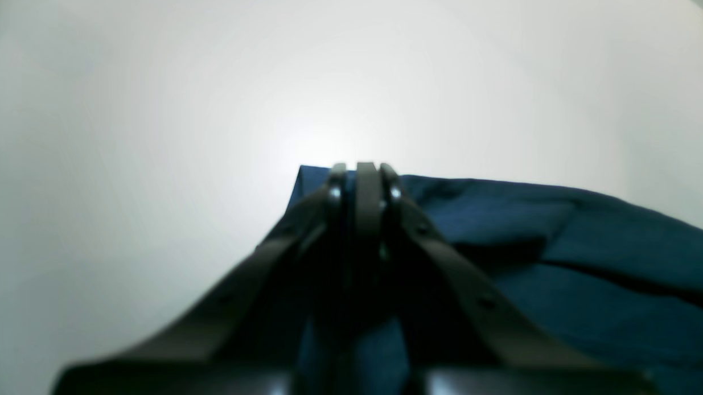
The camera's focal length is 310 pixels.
Q1. How far back from the lens is the point at column 299, row 84? Give it in millimeters. Digits only.
A1. 239

Q2. what depth is the point at column 563, row 89 at
Give it in millimeters. Digits only.
A2. 262

Q3. which of the point at column 139, row 305 and the point at column 324, row 152 does the camera see from farther away
A3. point at column 324, row 152

Q4. Could you estimate how far the point at column 512, row 114 is from the camera? Give it in millimeters. Digits only.
A4. 245

Q5. what depth is the point at column 204, row 149 at
Give it in millimeters. Digits only.
A5. 208

Q6. Depth reading at the point at column 114, row 210? Give it in millimeters. Digits only.
A6. 186

